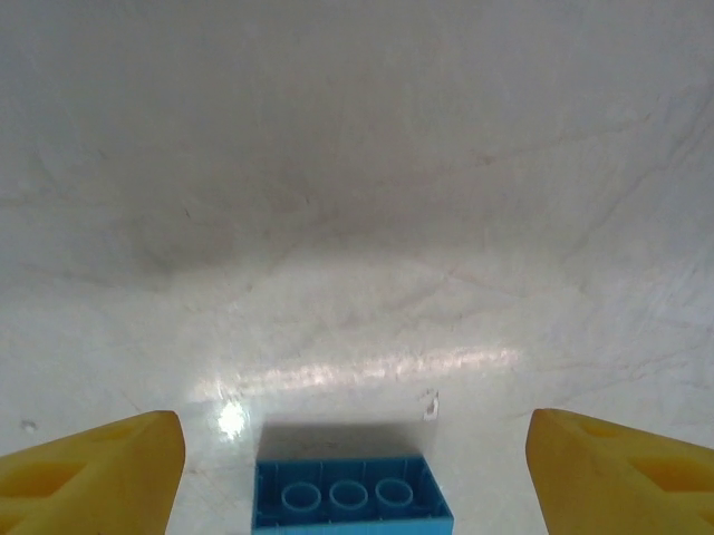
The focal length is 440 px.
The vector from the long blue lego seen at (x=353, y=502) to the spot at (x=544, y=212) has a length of 120 mm.
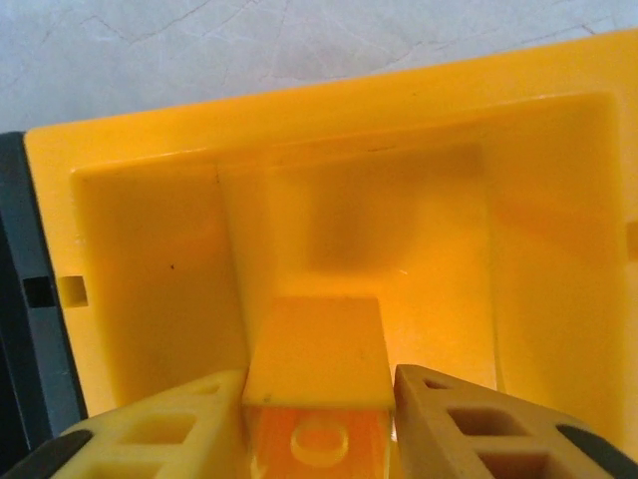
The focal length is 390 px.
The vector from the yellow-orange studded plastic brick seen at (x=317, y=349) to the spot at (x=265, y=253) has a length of 70 mm.
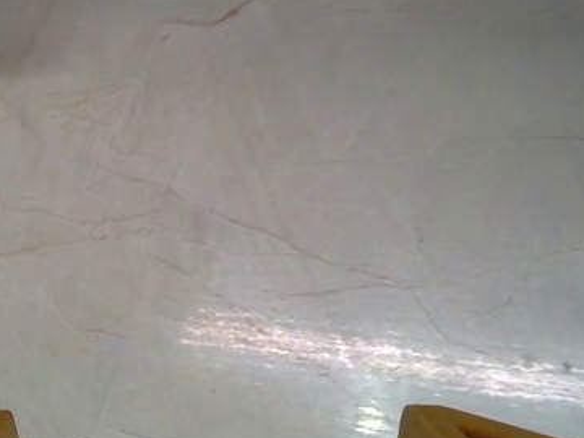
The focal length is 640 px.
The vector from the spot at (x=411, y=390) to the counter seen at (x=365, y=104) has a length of 78 mm.
